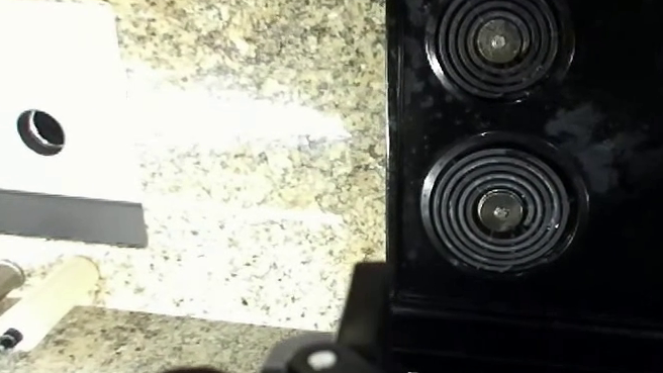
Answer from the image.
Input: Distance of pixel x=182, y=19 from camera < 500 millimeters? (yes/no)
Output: no
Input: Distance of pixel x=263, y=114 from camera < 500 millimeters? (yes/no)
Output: no
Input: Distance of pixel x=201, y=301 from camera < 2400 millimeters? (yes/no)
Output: yes
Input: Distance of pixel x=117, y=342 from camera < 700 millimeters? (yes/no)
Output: no
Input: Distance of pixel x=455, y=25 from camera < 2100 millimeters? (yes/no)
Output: yes
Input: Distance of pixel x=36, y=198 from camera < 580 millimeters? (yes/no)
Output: no
